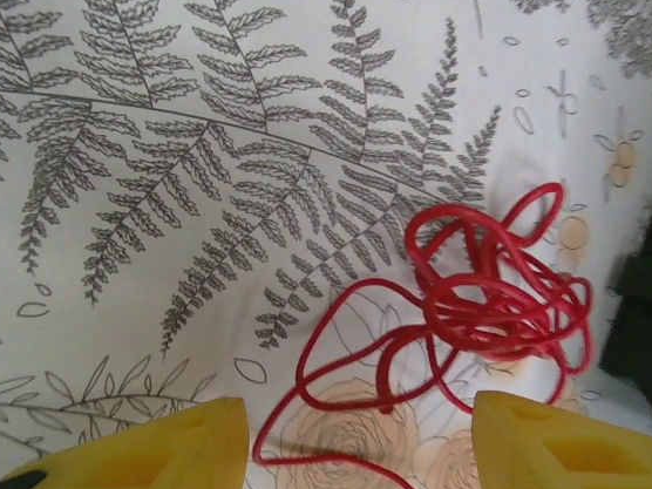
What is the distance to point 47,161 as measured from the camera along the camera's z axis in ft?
0.30

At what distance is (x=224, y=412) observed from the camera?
8.2 cm

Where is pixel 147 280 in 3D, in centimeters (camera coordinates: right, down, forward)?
(-3.8, 0.8, 10.0)

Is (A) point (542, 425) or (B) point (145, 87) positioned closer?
(A) point (542, 425)

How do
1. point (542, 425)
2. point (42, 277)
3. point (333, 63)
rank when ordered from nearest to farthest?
1. point (542, 425)
2. point (42, 277)
3. point (333, 63)

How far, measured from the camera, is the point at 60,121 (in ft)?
0.30

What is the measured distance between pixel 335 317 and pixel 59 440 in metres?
0.06

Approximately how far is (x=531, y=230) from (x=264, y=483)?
0.10 meters

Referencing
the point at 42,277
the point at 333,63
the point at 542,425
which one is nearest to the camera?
the point at 542,425

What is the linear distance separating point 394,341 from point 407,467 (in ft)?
0.12

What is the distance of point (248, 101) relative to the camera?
0.348 feet

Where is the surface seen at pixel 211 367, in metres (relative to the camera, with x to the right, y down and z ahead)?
(-0.026, 0.028, 0.105)

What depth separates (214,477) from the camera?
0.07m

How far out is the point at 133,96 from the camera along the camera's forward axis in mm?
97

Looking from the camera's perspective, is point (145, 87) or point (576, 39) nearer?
point (145, 87)

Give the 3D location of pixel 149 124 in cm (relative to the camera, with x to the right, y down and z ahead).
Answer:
(-3.7, -2.5, 9.9)

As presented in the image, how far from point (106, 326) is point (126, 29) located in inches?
2.43

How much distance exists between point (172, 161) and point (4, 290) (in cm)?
4.1

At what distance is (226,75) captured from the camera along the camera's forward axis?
10.4 cm

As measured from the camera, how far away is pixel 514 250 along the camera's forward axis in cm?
12.1

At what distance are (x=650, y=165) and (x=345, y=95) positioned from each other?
0.397 ft

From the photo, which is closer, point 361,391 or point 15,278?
point 15,278

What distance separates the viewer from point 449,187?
0.417 ft
